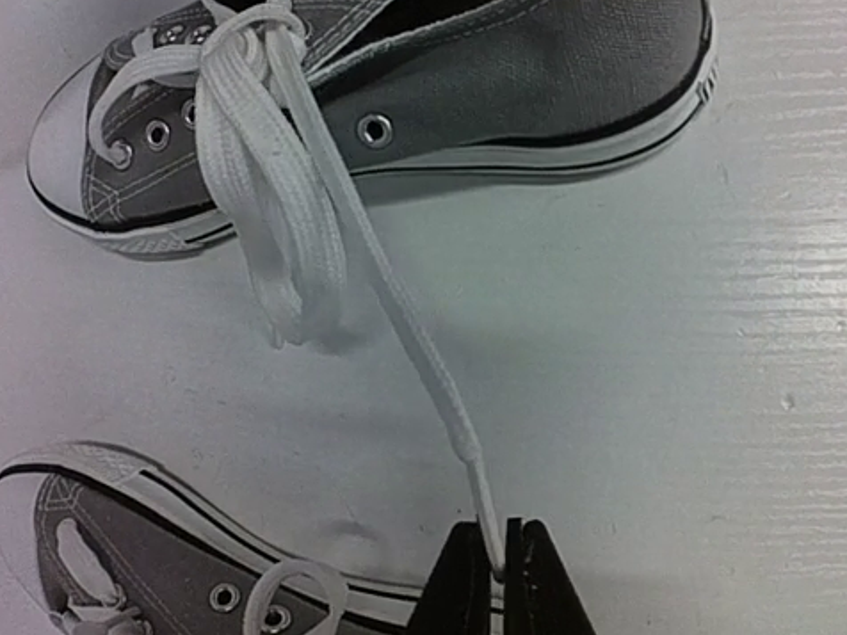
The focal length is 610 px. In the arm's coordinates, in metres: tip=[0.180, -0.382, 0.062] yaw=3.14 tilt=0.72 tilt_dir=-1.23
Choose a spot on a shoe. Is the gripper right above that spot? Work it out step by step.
Shoe: at (538, 40)
Going straight down, the gripper lands at: (572, 476)
Error right in the image ≈ 0.005 m (measured parallel to the ground, though from here the point appears left of the landing spot)
Error up in the image ≈ 0.094 m
Image right, in the arm's axes = (cos(yaw), sin(yaw)) = (cos(3.14), sin(3.14)) = (-1.000, 0.002)
Image up, in the arm's axes = (-sin(yaw), cos(yaw)) = (-0.002, -1.000)
Move = error right × image right + error up × image up = 0.005 × (-1.000, 0.002) + 0.094 × (-0.002, -1.000) = (-0.005, -0.094) m
Target = tip + move = (0.180, -0.382) + (-0.005, -0.094) = (0.175, -0.476) m
Length of the move = √((-0.005)² + (-0.094)²) = 0.094 m
Lined up (within 0.02 m)? 0.094 ≥ 0.02, so no
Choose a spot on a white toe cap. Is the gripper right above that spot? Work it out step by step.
White toe cap: at (59, 141)
Going straight down, the gripper lands at: (572, 476)
Error right in the image ≈ -0.173 m
Error up in the image ≈ 0.102 m
Image right, in the arm's axes = (cos(yaw), sin(yaw)) = (cos(3.14), sin(3.14)) = (-1.000, 0.002)
Image up, in the arm's axes = (-sin(yaw), cos(yaw)) = (-0.002, -1.000)
Move = error right × image right + error up × image up = -0.173 × (-1.000, 0.002) + 0.102 × (-0.002, -1.000) = (0.173, -0.102) m
Target = tip + move = (0.180, -0.382) + (0.173, -0.102) = (0.353, -0.484) m
Length of the move = √(0.173² + (-0.102)²) = 0.201 m
Lined up (within 0.02 m)? 0.201 ≥ 0.02, so no
